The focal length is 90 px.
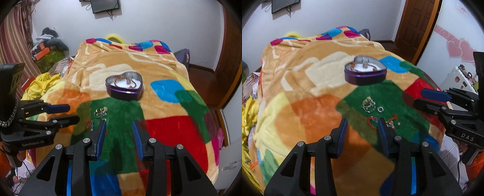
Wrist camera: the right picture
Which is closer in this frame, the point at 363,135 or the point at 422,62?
the point at 363,135

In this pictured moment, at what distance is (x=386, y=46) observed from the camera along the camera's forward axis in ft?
5.856

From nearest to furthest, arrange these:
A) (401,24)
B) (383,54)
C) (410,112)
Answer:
(410,112) < (383,54) < (401,24)

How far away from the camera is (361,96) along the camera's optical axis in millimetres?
194

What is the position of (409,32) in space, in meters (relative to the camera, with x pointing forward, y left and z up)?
(1.402, -0.954, 1.341)

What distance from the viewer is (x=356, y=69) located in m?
0.219

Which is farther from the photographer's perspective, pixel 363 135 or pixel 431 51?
pixel 431 51

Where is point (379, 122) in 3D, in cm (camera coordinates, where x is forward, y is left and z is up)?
(11.2, -2.0, -3.2)

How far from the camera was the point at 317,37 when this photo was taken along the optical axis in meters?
0.564

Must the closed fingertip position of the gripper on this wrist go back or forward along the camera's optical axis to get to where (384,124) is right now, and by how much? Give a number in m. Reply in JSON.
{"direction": "back", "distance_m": 0.026}

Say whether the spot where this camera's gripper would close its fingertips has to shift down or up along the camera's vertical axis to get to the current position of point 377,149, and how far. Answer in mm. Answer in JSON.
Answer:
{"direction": "down", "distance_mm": 42}

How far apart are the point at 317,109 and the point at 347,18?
1.537m

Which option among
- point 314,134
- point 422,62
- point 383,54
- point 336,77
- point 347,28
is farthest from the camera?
point 422,62

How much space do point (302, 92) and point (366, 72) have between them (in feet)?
0.465

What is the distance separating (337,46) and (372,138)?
323 millimetres

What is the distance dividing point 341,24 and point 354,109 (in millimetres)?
1504

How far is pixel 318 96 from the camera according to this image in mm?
176

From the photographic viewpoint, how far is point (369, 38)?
126.1 centimetres

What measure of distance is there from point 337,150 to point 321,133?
0.054 meters

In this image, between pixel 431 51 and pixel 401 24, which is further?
pixel 401 24

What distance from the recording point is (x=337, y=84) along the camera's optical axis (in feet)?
0.681

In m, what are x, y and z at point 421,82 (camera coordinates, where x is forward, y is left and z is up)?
(0.233, -0.172, 0.043)

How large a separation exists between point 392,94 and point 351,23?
1543mm

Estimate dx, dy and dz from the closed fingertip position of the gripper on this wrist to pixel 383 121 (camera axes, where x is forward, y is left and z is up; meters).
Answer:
(-0.020, -0.025, 0.005)

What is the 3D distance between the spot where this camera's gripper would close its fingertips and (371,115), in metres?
0.037

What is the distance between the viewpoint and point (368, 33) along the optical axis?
120.8 centimetres

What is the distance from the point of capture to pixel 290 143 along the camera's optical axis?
3.34 inches
